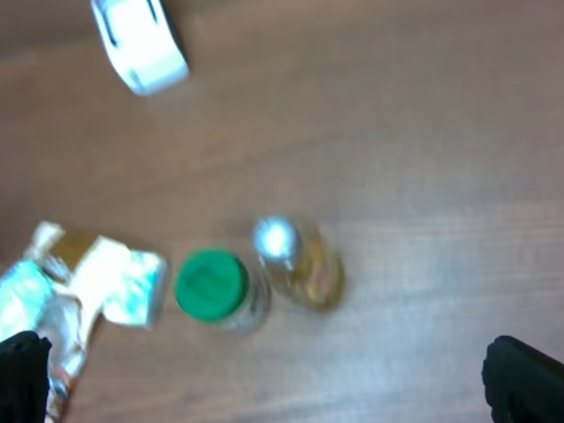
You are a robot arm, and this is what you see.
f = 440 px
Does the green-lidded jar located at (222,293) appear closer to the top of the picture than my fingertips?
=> Yes.
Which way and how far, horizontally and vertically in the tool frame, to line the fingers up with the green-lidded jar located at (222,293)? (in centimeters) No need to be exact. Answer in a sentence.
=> It's 5 cm left and 16 cm down.
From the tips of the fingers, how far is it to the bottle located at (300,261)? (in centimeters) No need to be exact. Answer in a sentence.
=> I'd put it at 22 cm.
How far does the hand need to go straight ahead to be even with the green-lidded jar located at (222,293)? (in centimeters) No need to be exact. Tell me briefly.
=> Approximately 24 cm.
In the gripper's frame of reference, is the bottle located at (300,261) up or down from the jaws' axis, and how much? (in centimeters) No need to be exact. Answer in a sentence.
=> Move the gripper 10 cm down.
